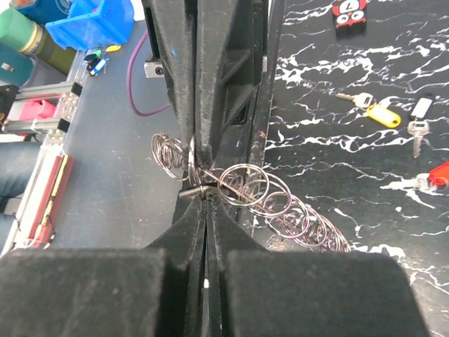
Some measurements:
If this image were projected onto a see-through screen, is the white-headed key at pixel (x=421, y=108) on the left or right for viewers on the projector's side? right
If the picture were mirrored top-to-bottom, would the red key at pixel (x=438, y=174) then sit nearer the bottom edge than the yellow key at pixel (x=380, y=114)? no
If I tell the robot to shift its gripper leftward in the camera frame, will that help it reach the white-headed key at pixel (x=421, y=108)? no
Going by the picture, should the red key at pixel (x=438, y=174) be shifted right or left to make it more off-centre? right
